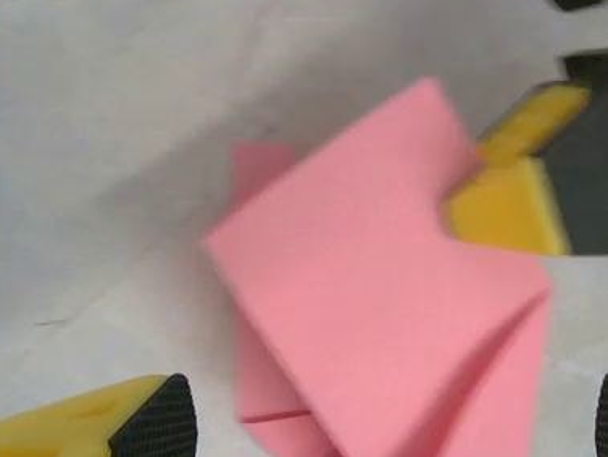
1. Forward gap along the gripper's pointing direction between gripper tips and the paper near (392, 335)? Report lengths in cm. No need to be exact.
About 9 cm along the axis.
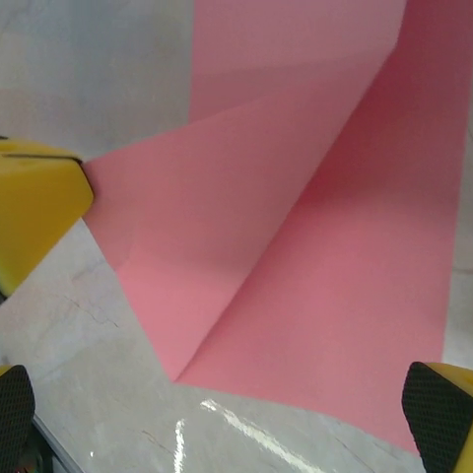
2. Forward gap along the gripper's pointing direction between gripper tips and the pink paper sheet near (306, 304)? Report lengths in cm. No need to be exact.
About 5 cm along the axis.
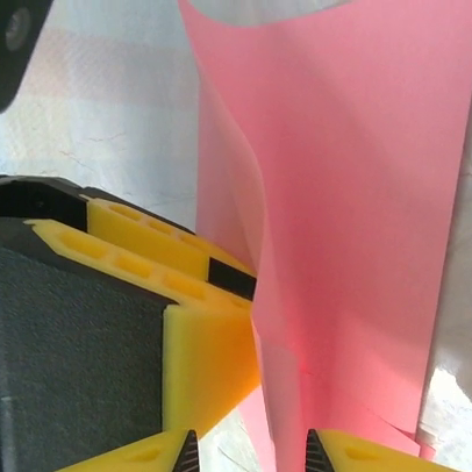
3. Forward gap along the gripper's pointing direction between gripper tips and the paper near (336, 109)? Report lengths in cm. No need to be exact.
About 5 cm along the axis.
